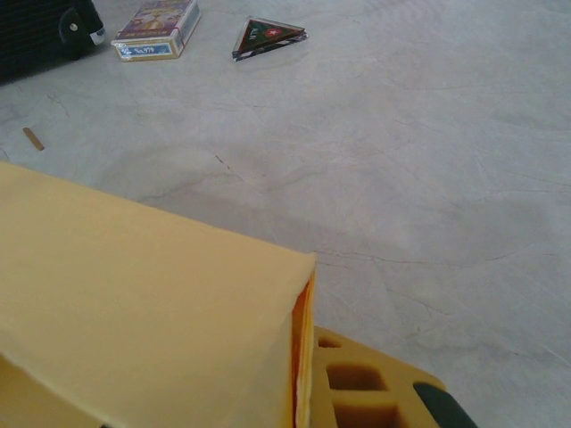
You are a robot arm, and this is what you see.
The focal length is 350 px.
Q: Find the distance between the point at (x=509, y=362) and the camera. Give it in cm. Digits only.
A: 13.7
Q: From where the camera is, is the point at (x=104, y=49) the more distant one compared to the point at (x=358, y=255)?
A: yes
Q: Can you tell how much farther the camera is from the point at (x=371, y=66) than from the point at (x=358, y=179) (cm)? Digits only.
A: 7.1
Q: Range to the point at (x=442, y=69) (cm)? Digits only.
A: 26.3
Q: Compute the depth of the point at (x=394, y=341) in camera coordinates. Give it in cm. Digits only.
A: 14.7
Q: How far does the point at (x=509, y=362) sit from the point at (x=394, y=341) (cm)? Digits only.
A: 4.4
